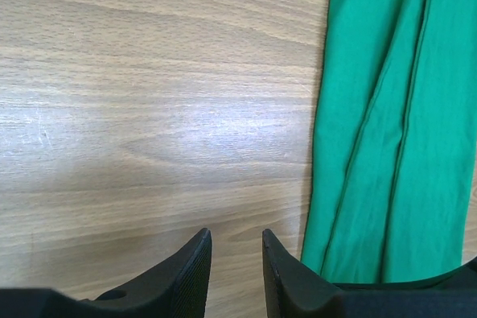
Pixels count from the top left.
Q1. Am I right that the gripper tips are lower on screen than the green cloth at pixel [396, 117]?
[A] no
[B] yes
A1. B

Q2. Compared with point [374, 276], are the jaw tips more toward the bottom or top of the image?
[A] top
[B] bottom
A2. A

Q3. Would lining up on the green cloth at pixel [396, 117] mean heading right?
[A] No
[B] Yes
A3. B

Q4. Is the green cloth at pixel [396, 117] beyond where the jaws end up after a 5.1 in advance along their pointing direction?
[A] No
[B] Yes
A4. B

